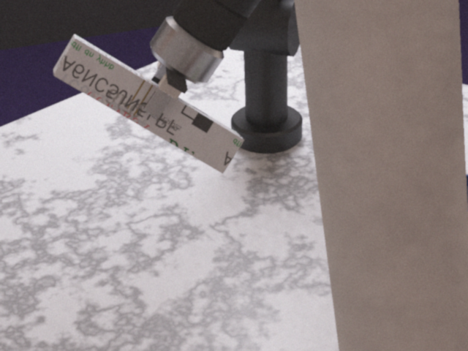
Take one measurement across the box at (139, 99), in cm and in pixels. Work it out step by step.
True size ≈ 20.0 cm
Opposite edges: (62, 53), (233, 156)
Apparent size = sqrt((233 - 62)^2 + (156 - 53)^2) = 200 px
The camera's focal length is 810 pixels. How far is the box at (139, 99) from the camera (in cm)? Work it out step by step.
Distance from the camera = focal length * true size / apparent size = 810 * 20.0 / 200 = 81.0 cm
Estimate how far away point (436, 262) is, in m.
0.36
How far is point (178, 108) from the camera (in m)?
0.82
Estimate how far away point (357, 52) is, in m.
0.32
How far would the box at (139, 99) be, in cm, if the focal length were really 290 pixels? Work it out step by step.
Distance from the camera = focal length * true size / apparent size = 290 * 20.0 / 200 = 29.0 cm
